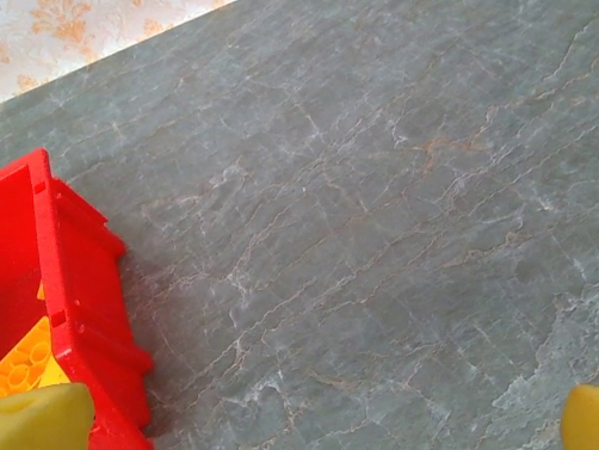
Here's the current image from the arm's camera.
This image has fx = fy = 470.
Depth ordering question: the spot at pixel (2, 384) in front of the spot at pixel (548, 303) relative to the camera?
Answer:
No.
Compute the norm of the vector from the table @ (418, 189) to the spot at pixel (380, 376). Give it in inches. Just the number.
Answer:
4.6
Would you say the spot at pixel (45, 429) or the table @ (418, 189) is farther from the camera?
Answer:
table @ (418, 189)
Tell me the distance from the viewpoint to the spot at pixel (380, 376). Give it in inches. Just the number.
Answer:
9.3
